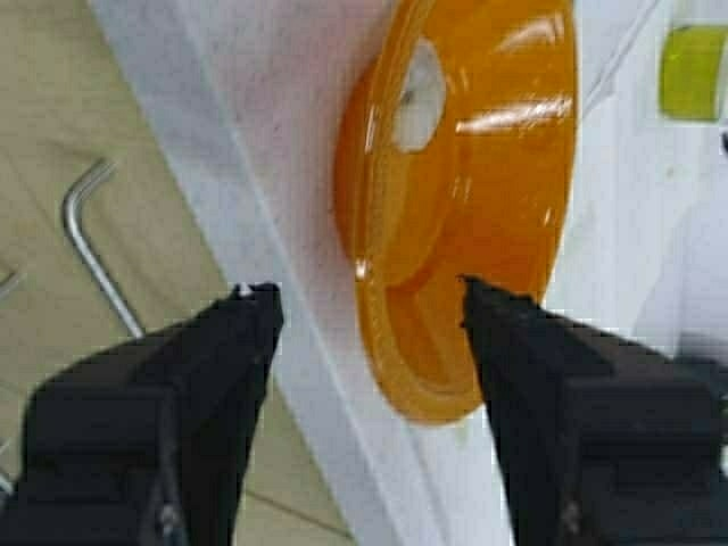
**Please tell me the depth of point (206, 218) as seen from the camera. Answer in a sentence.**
The estimated depth of point (206, 218) from the camera is 22.6 centimetres.

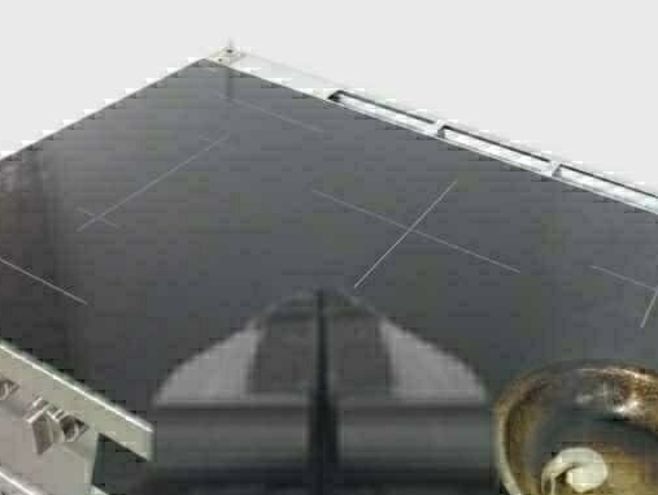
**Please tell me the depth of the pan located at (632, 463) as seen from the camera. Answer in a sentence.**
The estimated depth of the pan located at (632, 463) from the camera is 58.5 centimetres.

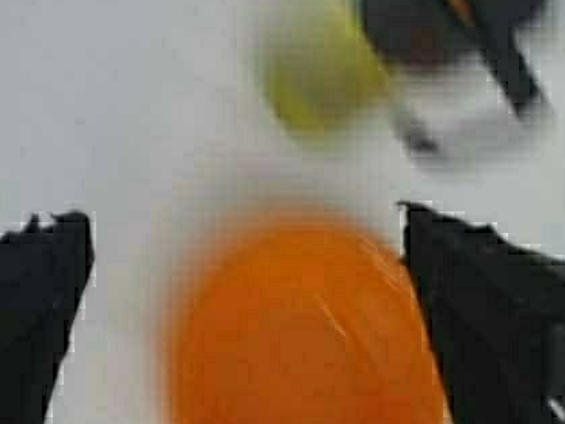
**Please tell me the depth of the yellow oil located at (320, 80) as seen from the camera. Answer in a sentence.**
The estimated depth of the yellow oil located at (320, 80) from the camera is 44.4 centimetres.

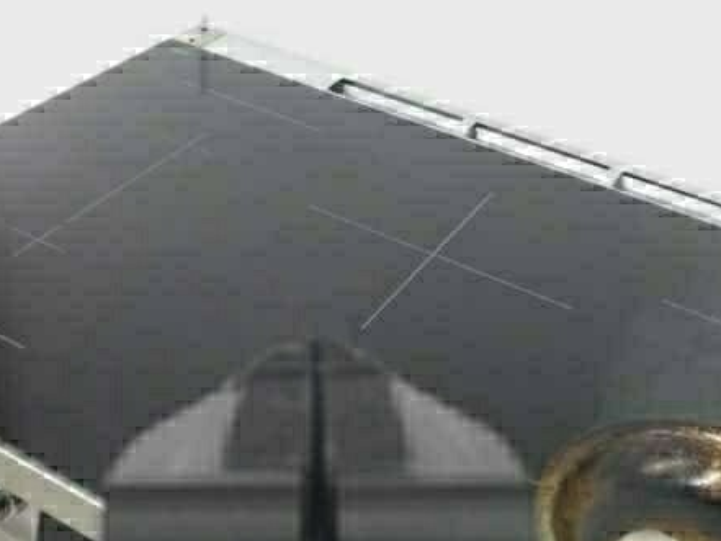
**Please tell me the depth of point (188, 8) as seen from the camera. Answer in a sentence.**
The estimated depth of point (188, 8) from the camera is 108.9 centimetres.

